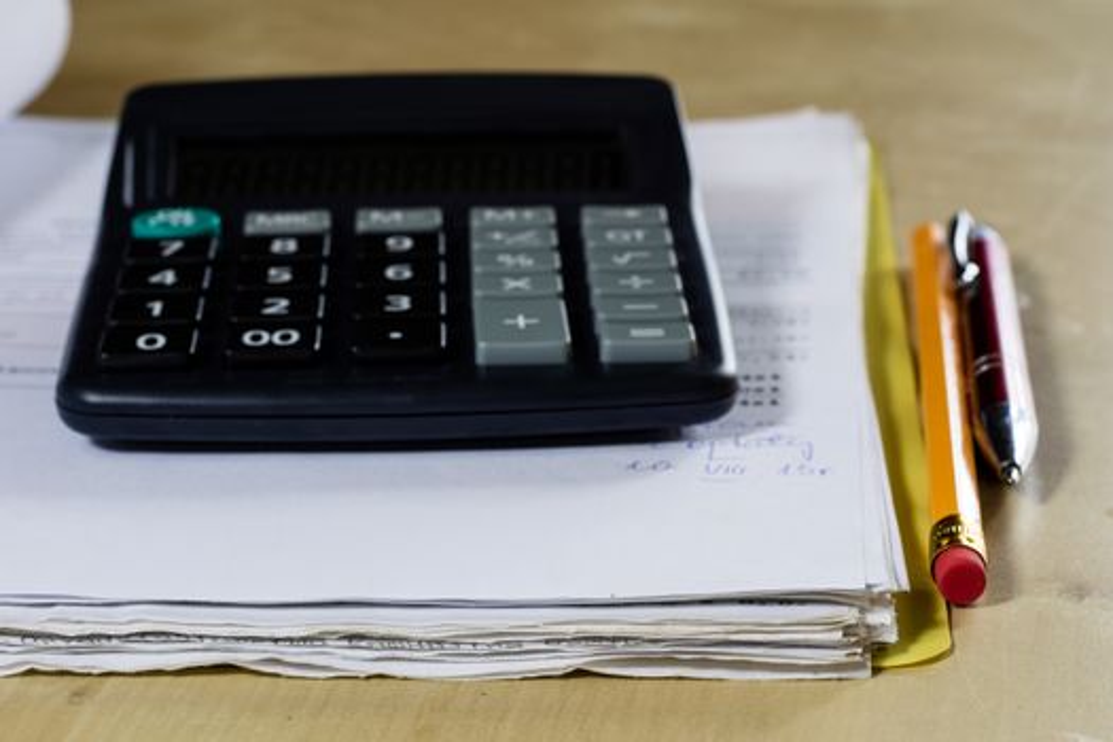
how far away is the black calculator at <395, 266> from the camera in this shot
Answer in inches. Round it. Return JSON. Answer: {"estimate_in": 18}
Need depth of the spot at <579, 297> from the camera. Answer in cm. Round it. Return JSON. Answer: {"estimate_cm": 44}
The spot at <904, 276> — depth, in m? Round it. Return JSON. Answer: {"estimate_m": 0.49}
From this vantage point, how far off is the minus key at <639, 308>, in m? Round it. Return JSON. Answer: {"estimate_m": 0.44}
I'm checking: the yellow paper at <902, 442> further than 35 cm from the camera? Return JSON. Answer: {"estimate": true}
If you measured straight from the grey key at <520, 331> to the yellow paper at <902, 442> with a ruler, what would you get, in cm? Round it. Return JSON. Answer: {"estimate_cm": 7}
